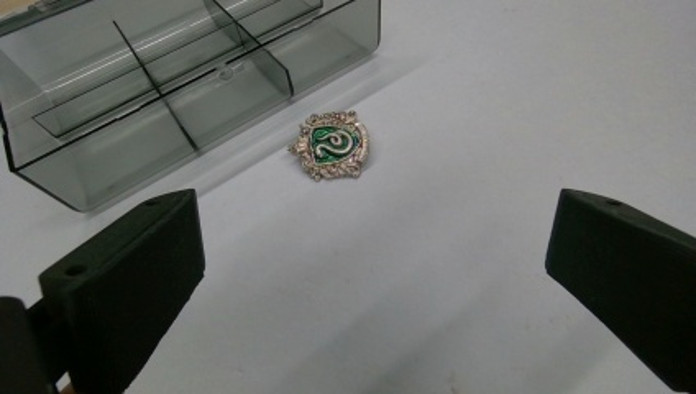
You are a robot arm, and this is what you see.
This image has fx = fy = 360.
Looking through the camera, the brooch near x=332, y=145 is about 174 mm away.
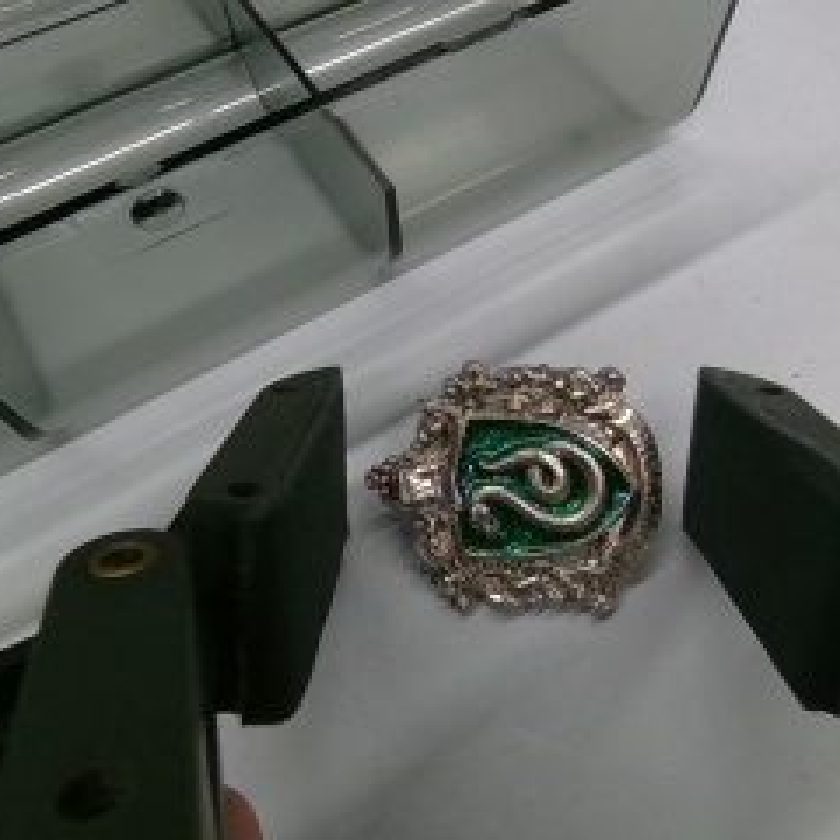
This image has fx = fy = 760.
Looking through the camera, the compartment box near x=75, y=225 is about 81 mm away.
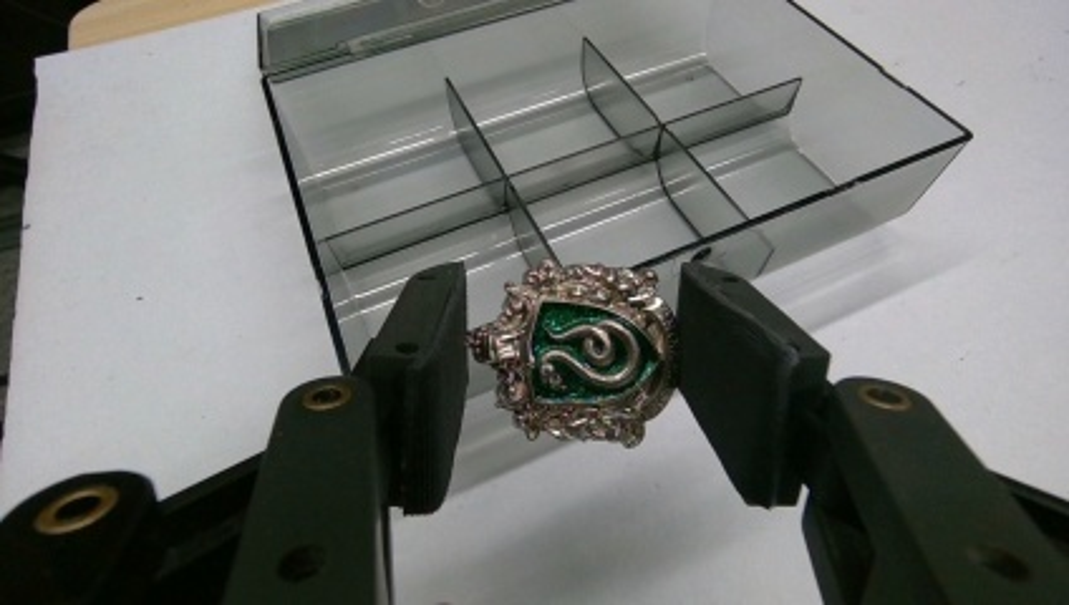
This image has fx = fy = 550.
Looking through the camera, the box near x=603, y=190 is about 199 mm away.
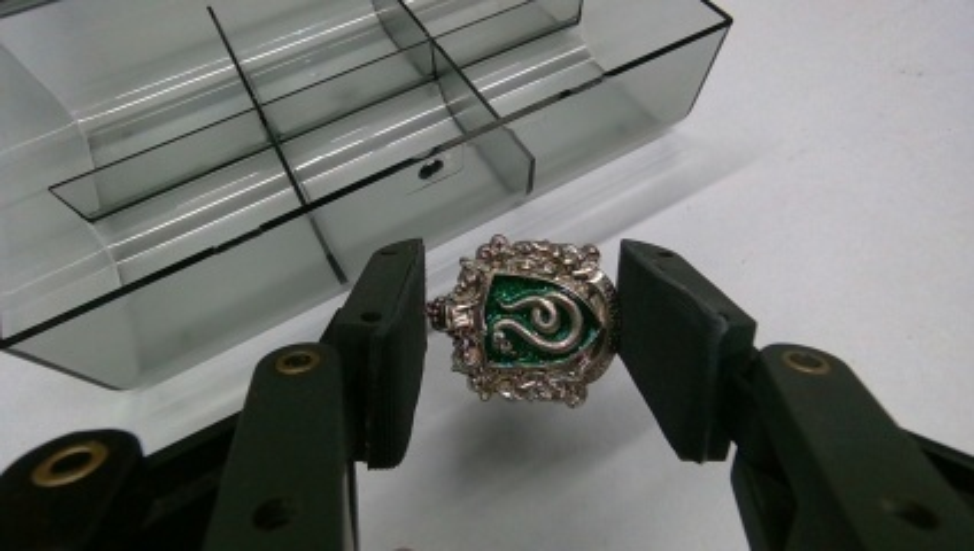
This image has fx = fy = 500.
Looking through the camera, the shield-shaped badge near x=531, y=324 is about 90 mm away.
